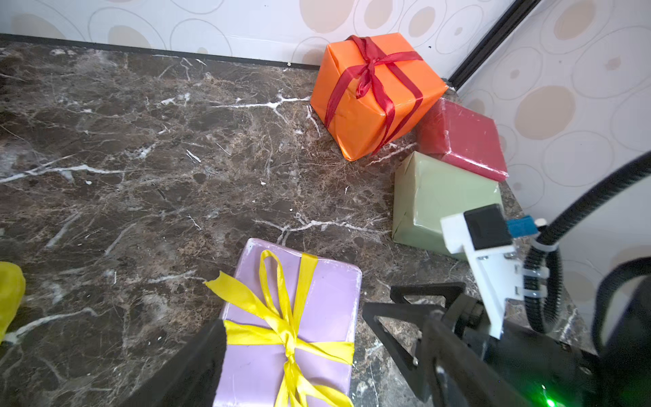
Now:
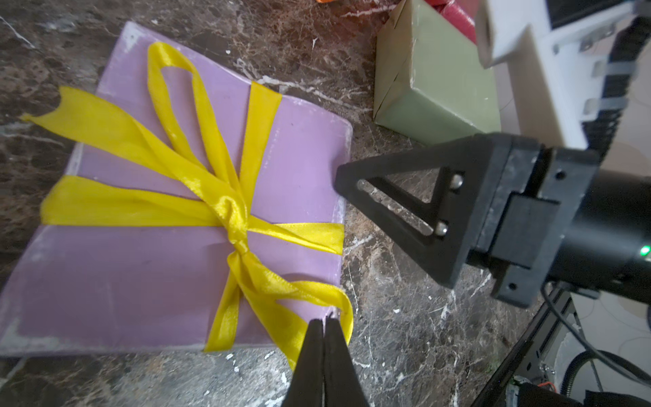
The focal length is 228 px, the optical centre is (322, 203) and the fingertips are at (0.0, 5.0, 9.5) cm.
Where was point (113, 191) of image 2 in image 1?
[238, 326]
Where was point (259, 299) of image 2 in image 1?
[297, 394]
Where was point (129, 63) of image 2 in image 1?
[248, 260]
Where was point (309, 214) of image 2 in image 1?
[331, 335]
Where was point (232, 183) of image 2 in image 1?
[289, 320]
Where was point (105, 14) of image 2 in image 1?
[231, 203]
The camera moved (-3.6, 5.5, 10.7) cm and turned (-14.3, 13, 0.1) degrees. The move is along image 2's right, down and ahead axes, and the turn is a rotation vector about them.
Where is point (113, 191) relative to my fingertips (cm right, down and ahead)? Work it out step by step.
In image 1: (238, 326)
Lens distortion: small, but non-square pixels can throw off triangulation
Depth ≈ 8.9 cm
Right of the camera = (x − centre x) × depth / focal length = (113 − 322) × 8.9 / 228 = -8.2 cm
Down from the camera = (y − centre y) × depth / focal length = (191 − 203) × 8.9 / 228 = -0.5 cm
Offset = (right, down, depth) − fingertips = (-8.2, -0.5, 8.9) − (0.0, 5.0, 9.5) = (-8.2, -5.5, -0.6) cm
Between the fingers? no
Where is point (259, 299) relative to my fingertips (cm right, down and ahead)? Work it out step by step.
In image 1: (297, 394)
Lens distortion: small, but non-square pixels can throw off triangulation
Depth ≈ 9.9 cm
Right of the camera ≈ -2.7 cm
Down from the camera ≈ 3.9 cm
Offset = (right, down, depth) − fingertips = (-2.7, 3.9, 9.9) − (0.0, 5.0, 9.5) = (-2.7, -1.1, 0.4) cm
Between the fingers? maybe
